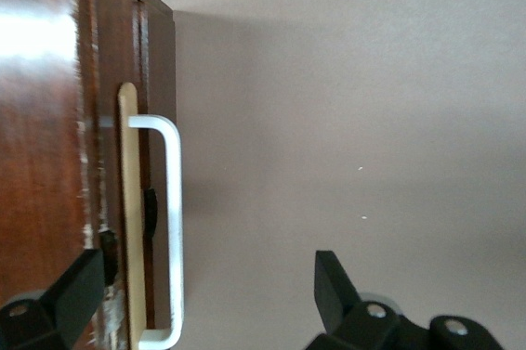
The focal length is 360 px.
quick check: the handle seen at (155, 338) left or right of the tool tip
Format: JSON
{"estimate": "left"}

In the picture from the camera on the wrist, what's the up/down difference between the handle seen at (155, 338) and the gripper's direction line in cm? Format: JSON Positive means down.
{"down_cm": 9.0}

How far must the end effector move forward until its tips are level with the handle seen at (155, 338) in cm? Format: JSON
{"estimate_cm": 8.0}

